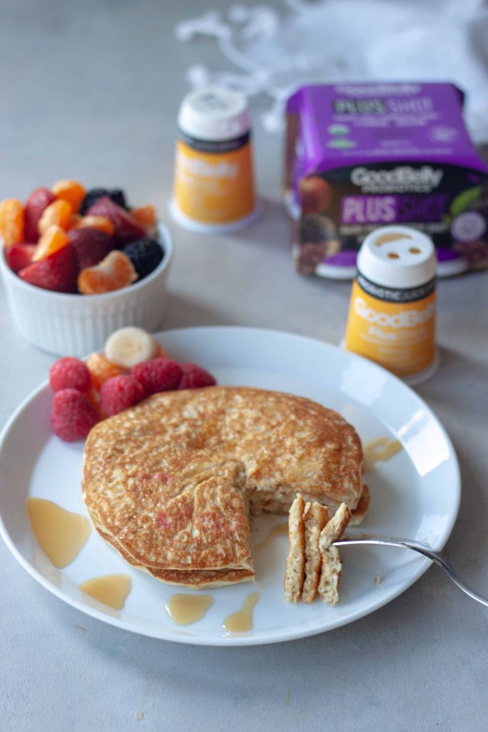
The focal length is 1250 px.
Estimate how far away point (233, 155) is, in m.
0.818
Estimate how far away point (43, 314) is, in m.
0.722
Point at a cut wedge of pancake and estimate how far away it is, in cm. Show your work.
Position in the image: (296, 552)
Edge pixels: (293, 602), (299, 493)
Span in the image = √((299 − 293)² + (602 − 493)²) = 109 px
Real span ≈ 5.1 cm
Depth = focal length × real span / span in the image = 1250 × 5.1 / 109 = 58.5 cm
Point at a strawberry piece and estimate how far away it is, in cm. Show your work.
Position in the image: (53, 271)
Edge pixels: (23, 279), (77, 265)
Span in the image = √((77 − 23)² + (279 − 265)²) = 56 px
Real span ≈ 3.2 cm
Depth = focal length × real span / span in the image = 1250 × 3.2 / 56 = 71.4 cm
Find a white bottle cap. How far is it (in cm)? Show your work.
Position in the image: (397, 256)
Edge pixels: (359, 253), (435, 261)
Span in the image = √((435 − 359)² + (261 − 253)²) = 76 px
Real span ≈ 4.3 cm
Depth = focal length × real span / span in the image = 1250 × 4.3 / 76 = 70.7 cm
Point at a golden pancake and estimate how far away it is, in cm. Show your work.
Position in the image: (212, 475)
Edge pixels: (87, 505), (357, 439)
Span in the image = √((357 − 87)² + (505 − 439)²) = 278 px
Real span ≈ 13.9 cm
Depth = focal length × real span / span in the image = 1250 × 13.9 / 278 = 62.5 cm
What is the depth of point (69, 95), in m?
0.998
